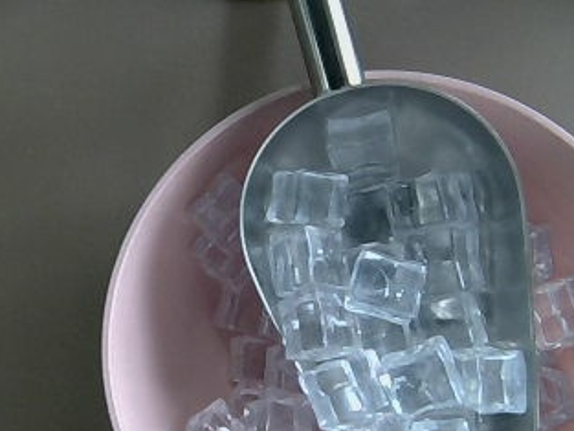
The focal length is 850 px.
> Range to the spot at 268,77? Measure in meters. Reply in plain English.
The depth of the spot at 268,77 is 0.426 meters.
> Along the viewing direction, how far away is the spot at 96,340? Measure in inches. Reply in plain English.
Seen from the camera, the spot at 96,340 lies at a depth of 15.5 inches.
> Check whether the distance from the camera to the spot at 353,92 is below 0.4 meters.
yes
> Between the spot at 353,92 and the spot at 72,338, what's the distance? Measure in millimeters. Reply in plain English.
From the spot at 353,92 to the spot at 72,338 it is 185 millimeters.
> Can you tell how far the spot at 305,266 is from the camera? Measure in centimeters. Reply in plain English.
The range from the camera to the spot at 305,266 is 31.4 centimeters.
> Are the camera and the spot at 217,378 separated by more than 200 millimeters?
yes
